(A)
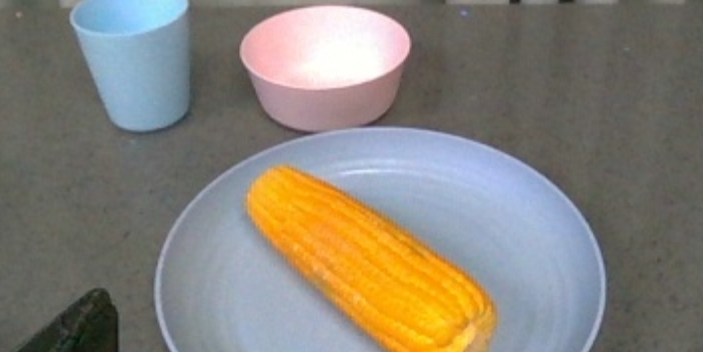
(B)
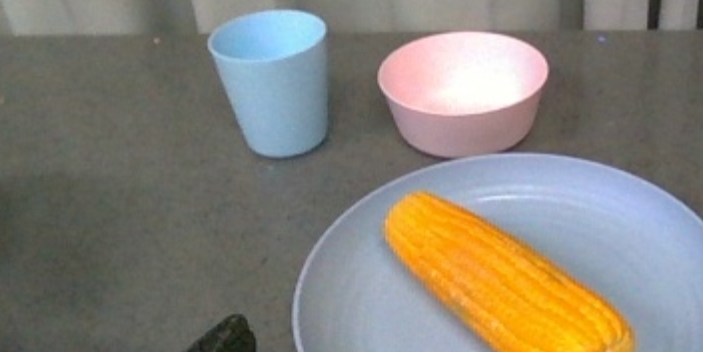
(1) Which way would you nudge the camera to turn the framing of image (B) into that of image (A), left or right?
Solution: right
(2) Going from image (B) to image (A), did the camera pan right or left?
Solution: right
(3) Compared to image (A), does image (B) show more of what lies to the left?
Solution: yes
